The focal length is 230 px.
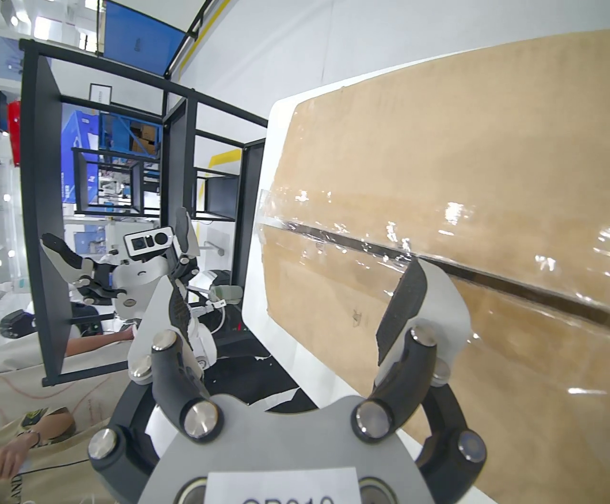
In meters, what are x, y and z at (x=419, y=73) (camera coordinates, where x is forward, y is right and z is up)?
(0.136, 0.081, 0.119)

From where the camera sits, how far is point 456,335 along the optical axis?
0.241 ft

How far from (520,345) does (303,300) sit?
158mm

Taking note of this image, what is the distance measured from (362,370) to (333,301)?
5.6cm

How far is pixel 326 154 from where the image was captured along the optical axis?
0.194 m

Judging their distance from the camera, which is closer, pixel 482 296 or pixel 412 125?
pixel 482 296

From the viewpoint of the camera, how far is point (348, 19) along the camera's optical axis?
103.4cm

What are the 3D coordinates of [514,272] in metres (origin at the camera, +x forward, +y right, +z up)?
(0.097, 0.099, -0.006)

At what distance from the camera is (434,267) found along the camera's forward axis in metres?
0.090

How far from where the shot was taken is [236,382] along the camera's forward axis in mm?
898

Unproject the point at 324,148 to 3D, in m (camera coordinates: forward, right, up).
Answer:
(0.197, 0.026, 0.095)

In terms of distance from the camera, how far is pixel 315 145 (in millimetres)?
205

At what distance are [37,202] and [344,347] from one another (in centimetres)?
73.6

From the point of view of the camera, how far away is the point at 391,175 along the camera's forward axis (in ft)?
0.484

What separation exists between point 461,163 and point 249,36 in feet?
7.819

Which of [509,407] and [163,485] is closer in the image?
[163,485]

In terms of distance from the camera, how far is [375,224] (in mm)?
152

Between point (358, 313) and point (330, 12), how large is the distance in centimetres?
166.9

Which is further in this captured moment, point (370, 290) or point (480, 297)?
point (370, 290)

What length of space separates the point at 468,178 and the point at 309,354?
44.3 centimetres

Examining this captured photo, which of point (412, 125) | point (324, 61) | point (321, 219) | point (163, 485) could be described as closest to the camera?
point (163, 485)

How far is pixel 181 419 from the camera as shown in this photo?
60mm

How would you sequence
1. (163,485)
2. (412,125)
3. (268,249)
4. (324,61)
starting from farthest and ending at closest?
(324,61)
(268,249)
(412,125)
(163,485)
